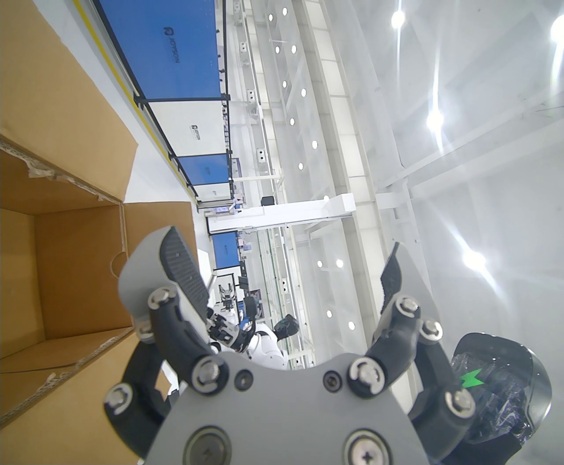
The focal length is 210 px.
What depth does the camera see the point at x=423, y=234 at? 440.3 centimeters
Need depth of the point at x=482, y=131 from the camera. 308.9 centimeters
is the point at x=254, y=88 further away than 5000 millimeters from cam yes
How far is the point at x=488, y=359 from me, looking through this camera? 37.5 centimeters
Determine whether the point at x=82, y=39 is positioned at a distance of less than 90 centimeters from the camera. no
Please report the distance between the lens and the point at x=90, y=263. 35.4 centimeters
